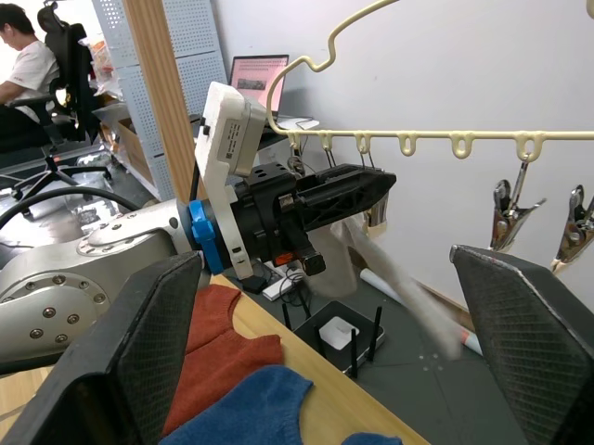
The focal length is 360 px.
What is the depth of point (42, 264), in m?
0.194
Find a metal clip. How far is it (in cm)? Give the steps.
Location: (510, 217)
Endpoints: (494, 194), (526, 219)
Size in the image = sqrt((526 - 494)**2 + (219 - 194)**2) = 41 px
True size ~ 2.5 cm
Depth = focal length * true size / size in the image = 360 * 2.5 / 41 = 22.0 cm
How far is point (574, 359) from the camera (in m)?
0.061
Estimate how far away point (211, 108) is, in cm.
20.2
